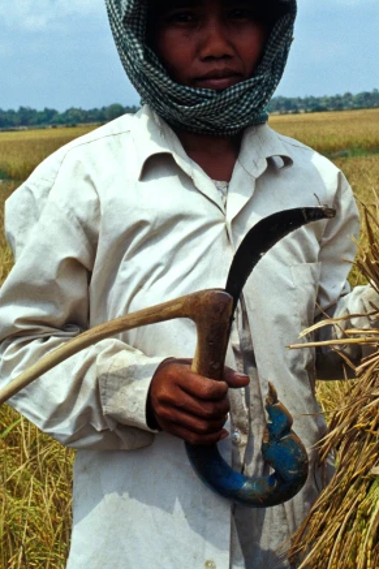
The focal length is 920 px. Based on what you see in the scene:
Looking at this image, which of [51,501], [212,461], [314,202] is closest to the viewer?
[212,461]

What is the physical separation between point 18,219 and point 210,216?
306 millimetres

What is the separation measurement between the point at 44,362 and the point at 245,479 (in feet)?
1.17

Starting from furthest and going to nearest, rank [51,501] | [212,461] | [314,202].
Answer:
1. [51,501]
2. [314,202]
3. [212,461]

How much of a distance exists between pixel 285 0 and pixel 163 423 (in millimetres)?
711

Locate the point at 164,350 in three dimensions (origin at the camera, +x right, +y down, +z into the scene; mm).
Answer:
(-38, 103, 1450)

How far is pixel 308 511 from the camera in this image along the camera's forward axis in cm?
151

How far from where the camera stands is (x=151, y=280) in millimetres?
1451

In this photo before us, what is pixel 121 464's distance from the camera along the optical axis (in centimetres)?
146

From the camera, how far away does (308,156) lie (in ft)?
5.44

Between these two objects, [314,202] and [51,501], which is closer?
[314,202]

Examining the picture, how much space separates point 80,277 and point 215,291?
313 millimetres

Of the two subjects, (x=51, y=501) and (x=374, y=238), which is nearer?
(x=374, y=238)

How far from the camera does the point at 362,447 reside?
4.55ft

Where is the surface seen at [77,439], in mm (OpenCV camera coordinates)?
(-169, 234, 1432)

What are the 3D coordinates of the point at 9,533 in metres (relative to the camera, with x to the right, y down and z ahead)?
(-0.45, 0.62, 2.39)

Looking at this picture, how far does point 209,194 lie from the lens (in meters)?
1.49

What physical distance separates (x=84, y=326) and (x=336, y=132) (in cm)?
2806

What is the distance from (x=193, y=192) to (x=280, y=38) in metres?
0.31

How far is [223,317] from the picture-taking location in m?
1.24

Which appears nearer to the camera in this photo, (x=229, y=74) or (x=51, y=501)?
(x=229, y=74)

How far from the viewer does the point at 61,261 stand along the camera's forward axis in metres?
1.42

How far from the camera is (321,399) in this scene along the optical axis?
122 inches
